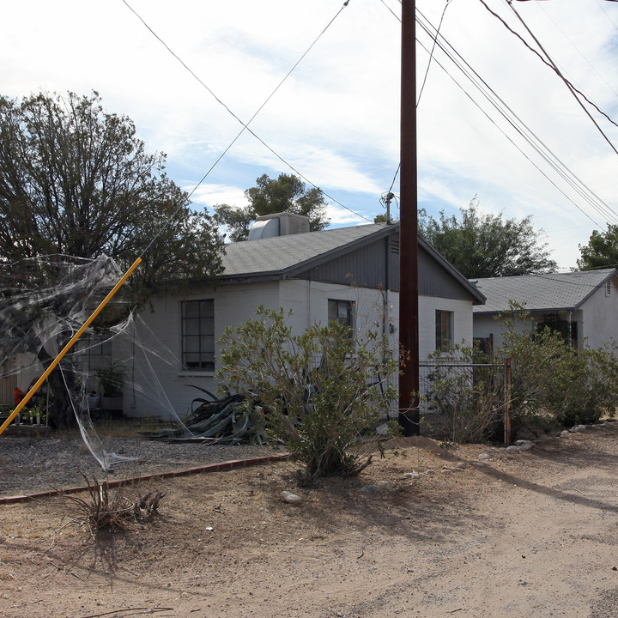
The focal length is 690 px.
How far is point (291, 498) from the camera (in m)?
7.158
